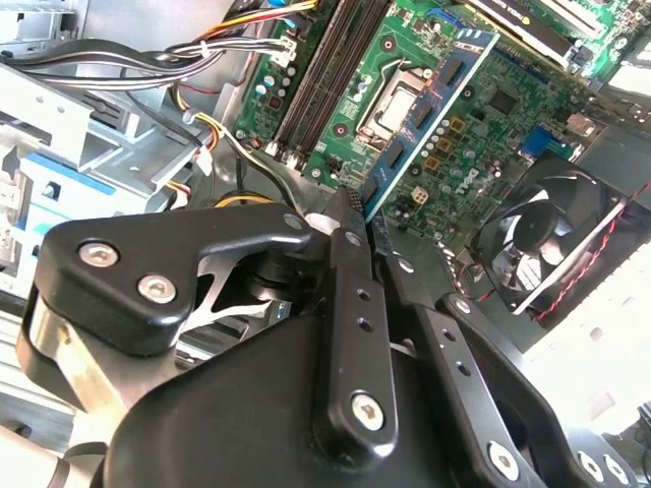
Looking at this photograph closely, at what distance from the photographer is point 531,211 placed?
28.2 cm

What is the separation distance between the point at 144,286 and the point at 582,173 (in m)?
0.271

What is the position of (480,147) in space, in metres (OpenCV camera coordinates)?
(0.134, -0.079, 0.344)

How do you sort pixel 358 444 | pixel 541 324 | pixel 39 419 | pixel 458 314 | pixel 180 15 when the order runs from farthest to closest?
pixel 39 419 > pixel 180 15 > pixel 541 324 > pixel 458 314 > pixel 358 444

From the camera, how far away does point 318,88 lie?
318 millimetres

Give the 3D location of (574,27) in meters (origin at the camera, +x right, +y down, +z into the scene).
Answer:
(0.182, -0.155, 0.290)

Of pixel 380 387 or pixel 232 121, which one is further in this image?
pixel 232 121

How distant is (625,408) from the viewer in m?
0.311

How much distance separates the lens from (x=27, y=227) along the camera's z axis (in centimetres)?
21.4

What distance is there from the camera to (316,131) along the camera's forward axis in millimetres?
337

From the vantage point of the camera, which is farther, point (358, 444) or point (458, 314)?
point (458, 314)

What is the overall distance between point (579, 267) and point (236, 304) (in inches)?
8.24

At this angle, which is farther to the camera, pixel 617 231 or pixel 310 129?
pixel 310 129

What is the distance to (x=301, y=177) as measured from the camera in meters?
0.370

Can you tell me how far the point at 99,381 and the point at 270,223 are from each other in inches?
2.23

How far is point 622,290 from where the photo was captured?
0.222 meters

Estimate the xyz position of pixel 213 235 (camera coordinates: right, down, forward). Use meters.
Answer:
(-0.026, -0.001, 0.096)

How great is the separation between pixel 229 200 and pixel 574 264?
25.1cm

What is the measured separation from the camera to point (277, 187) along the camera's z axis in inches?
14.61

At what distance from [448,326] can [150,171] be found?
20.3cm

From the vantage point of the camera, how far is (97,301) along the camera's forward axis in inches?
2.73

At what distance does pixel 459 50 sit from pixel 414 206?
0.233 metres

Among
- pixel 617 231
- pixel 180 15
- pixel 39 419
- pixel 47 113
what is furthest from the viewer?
pixel 39 419
